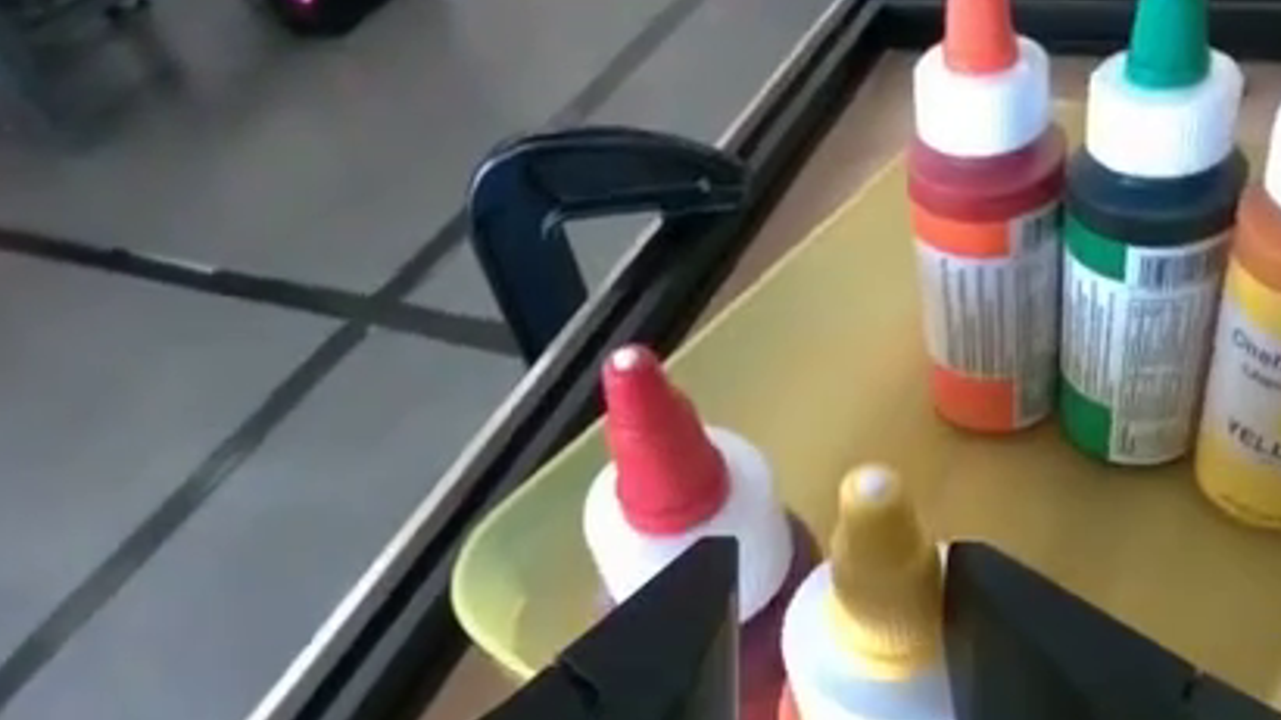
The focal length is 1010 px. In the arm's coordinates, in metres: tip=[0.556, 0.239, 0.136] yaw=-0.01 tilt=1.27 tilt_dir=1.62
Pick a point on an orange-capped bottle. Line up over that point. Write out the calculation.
Orange-capped bottle: at (874, 690)
Where the gripper would land: (860, 594)
Gap right in the picture ~ -0.001 m
Gap up in the picture ~ -0.006 m
Picture right, in the arm's axes = (cos(yaw), sin(yaw)) = (cos(-0.01), sin(-0.01)) = (1.000, -0.010)
Picture up, in the arm's axes = (-sin(yaw), cos(yaw)) = (0.010, 1.000)
Move = gap right * picture right + gap up * picture up = -0.001 * (1.000, -0.010) + (-0.006) * (0.010, 1.000) = (-0.001, -0.006) m
Target = tip + move = (0.556, 0.239) + (-0.001, -0.006) = (0.555, 0.233) m
Length of the move = sqrt((-0.001)**2 + (-0.006)**2) = 0.006 m
Already lined up (within 0.02 m)? 0.006 < 0.02, so yes
